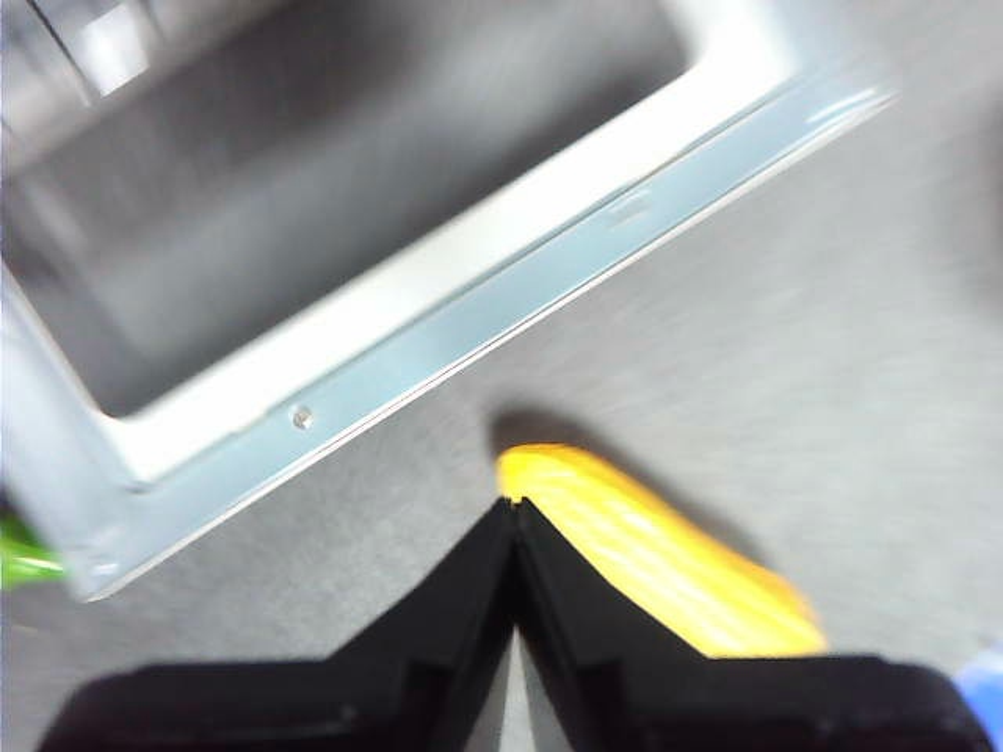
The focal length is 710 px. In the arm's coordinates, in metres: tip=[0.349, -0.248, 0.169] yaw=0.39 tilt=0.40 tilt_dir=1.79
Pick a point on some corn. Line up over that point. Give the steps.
Corn: at (659, 549)
Going straight down, the gripper lands at: (489, 467)
Offset right in the image ≈ 0.057 m
Offset up in the image ≈ -0.025 m
Image right, in the arm's axes = (cos(yaw), sin(yaw)) = (cos(0.39), sin(0.39)) = (0.925, 0.380)
Image up, in the arm's axes = (-sin(yaw), cos(yaw)) = (-0.380, 0.925)
Move = offset right × image right + offset up × image up = 0.057 × (0.925, 0.380) + (-0.025) × (-0.380, 0.925) = (0.062, -0.001) m
Target = tip + move = (0.349, -0.248) + (0.062, -0.001) = (0.411, -0.249) m
Distance to move = √(0.062² + (-0.001)²) = 0.062 m
Lined up before moving (within 0.02 m)? 0.062 ≥ 0.02, so no
